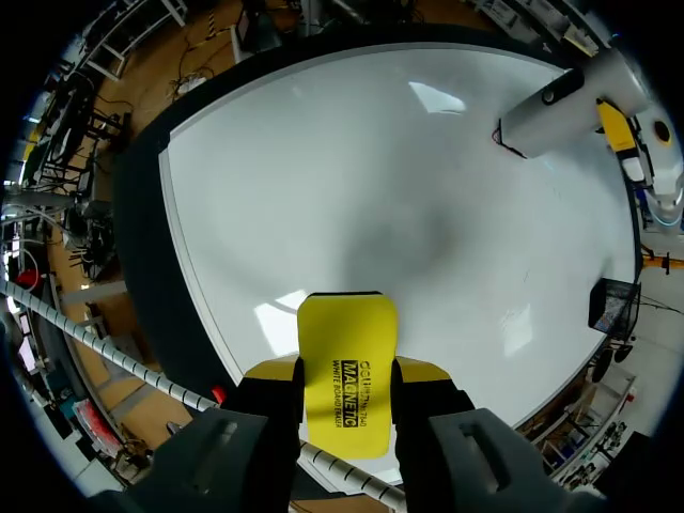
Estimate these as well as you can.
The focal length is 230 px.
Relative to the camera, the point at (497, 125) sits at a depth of 0.183 metres.
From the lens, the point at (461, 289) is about 0.196 metres away.
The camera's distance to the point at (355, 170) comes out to 0.187 metres.
